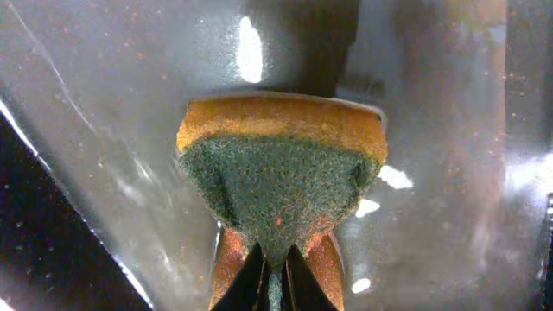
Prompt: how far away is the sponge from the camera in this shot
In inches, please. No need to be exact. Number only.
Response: 3

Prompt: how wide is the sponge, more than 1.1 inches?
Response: Yes

